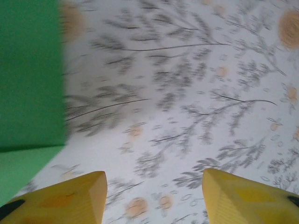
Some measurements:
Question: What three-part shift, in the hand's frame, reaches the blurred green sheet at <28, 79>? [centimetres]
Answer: 8.8 centimetres to the left, 3.7 centimetres up, 5.5 centimetres forward

